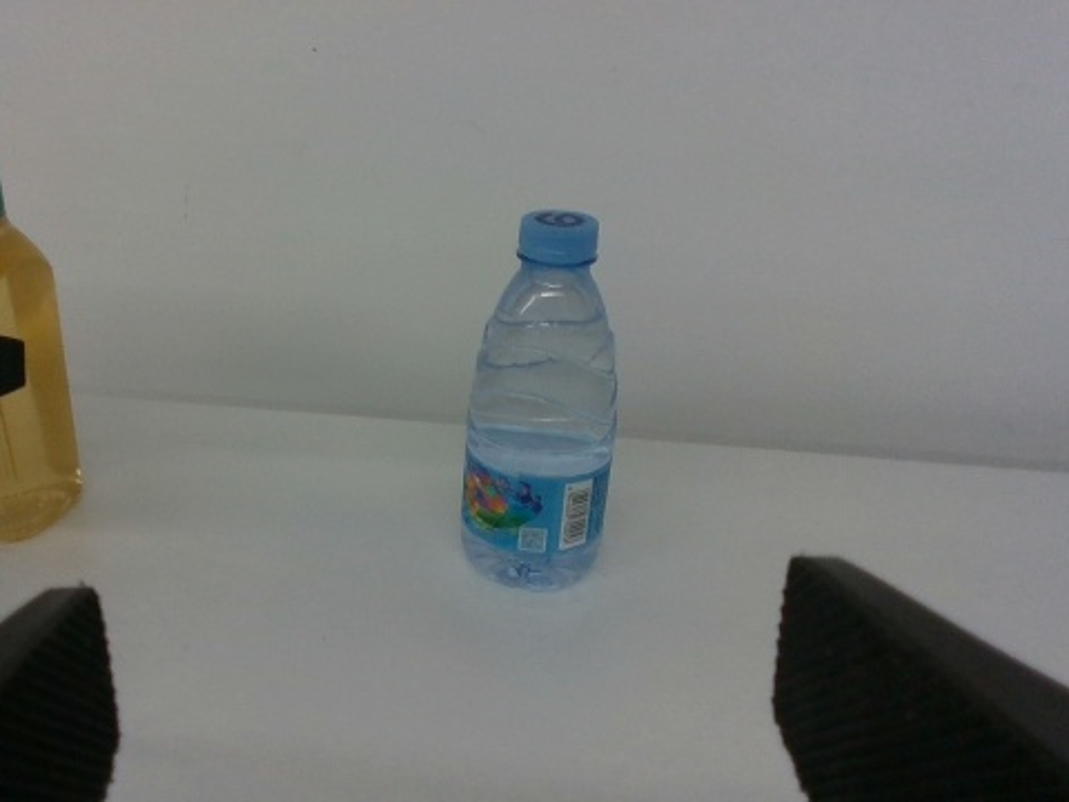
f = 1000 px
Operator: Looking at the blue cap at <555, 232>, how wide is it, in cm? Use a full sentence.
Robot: To fit around the blue cap at <555, 232>, the fingers should spread 3.3 cm.
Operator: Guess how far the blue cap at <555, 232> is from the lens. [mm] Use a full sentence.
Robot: The depth of the blue cap at <555, 232> is 424 mm.
